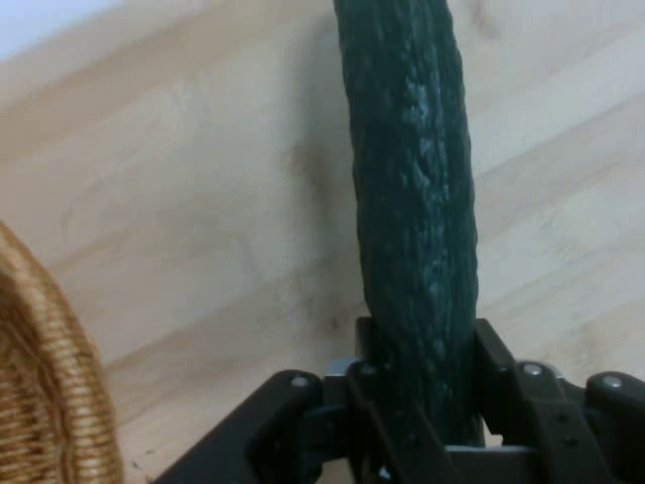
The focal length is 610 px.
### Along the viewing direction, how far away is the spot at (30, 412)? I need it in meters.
0.240 meters

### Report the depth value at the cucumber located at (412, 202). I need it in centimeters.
15.4 centimeters

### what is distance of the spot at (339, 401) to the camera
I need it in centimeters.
13.6 centimeters

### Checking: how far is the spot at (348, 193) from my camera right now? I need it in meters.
0.255 meters

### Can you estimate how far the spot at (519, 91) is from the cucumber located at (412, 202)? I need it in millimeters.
132 millimeters

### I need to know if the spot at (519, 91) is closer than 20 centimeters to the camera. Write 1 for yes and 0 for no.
0

